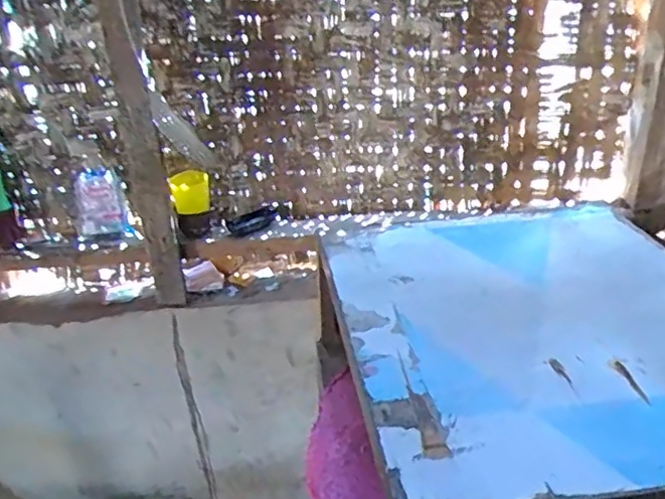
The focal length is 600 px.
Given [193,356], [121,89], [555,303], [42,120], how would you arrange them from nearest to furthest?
[555,303]
[121,89]
[42,120]
[193,356]

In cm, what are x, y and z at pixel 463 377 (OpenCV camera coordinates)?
(15.1, 14.8, 69.1)

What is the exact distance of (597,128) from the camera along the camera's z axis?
127.6cm

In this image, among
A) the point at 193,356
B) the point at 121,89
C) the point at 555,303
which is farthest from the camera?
the point at 193,356

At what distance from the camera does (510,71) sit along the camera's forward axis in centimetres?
123.4

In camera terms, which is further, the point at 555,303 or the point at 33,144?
the point at 33,144

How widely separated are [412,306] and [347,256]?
0.557 ft

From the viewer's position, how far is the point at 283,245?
121.2 cm

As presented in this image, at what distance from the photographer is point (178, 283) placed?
3.852 feet

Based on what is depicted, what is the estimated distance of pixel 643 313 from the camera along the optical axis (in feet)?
2.597

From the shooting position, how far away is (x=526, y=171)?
4.304 ft

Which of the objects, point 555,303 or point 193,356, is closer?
point 555,303

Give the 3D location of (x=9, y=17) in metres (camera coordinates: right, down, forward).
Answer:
(-0.574, -0.412, 1.046)

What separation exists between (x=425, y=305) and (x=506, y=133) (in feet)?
1.989

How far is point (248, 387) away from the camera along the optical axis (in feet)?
4.342

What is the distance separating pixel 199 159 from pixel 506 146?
653 millimetres

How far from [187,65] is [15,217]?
1.550 feet

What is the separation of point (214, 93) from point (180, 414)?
0.716 metres

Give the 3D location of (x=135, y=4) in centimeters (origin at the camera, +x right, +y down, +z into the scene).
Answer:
(-35.1, -43.6, 105.2)

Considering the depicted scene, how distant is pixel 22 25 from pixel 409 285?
0.824 metres

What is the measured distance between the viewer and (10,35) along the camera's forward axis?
1050 mm

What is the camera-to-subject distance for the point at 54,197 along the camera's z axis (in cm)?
120.0

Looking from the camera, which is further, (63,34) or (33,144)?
(33,144)
